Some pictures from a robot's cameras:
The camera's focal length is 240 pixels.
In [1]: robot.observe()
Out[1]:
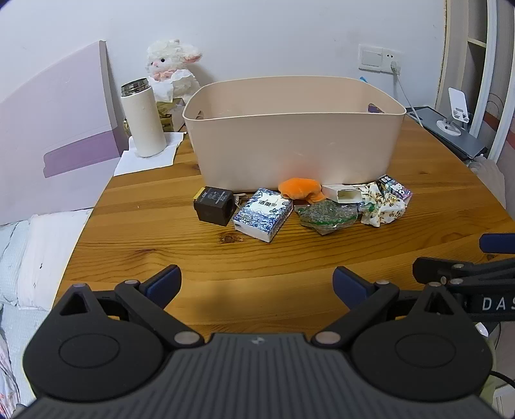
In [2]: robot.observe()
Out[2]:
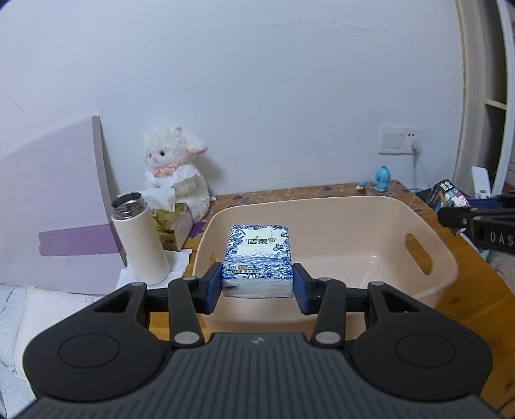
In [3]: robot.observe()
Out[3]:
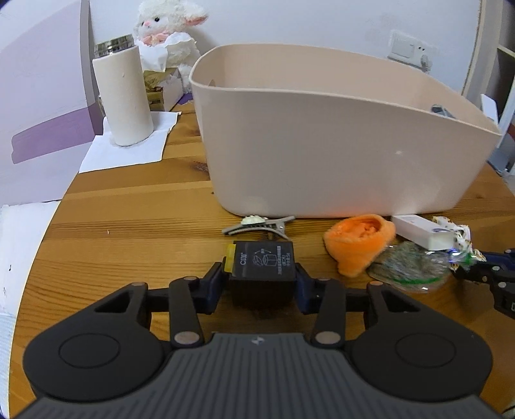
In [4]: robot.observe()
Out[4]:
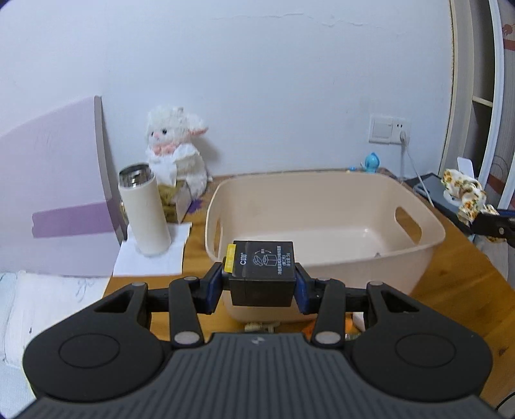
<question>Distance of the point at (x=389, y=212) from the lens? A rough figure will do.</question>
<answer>38cm</answer>
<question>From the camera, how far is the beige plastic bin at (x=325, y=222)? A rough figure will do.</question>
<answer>43cm</answer>
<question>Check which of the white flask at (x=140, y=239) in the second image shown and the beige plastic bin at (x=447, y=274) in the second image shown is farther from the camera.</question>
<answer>The white flask</answer>
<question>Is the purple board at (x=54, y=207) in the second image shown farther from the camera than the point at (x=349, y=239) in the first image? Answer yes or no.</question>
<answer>Yes</answer>
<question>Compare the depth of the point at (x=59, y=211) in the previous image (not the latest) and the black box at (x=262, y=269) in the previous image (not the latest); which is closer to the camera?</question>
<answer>The black box at (x=262, y=269) in the previous image (not the latest)</answer>
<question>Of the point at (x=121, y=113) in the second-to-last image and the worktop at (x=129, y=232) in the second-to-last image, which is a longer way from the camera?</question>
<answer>The point at (x=121, y=113) in the second-to-last image</answer>
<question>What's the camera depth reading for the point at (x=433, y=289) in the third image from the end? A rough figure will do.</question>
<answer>18cm</answer>
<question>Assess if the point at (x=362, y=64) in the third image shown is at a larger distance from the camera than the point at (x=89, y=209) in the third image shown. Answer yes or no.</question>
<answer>Yes</answer>
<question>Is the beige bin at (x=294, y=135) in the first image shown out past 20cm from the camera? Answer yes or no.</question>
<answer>Yes</answer>
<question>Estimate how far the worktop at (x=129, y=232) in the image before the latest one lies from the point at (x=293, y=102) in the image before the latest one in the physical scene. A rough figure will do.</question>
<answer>18cm</answer>
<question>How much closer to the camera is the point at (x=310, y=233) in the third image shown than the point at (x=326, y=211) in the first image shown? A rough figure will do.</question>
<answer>6cm</answer>
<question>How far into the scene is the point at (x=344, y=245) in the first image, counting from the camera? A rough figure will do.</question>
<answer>26cm</answer>
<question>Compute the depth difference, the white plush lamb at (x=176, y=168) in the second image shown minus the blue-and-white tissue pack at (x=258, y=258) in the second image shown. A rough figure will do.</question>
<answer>36cm</answer>
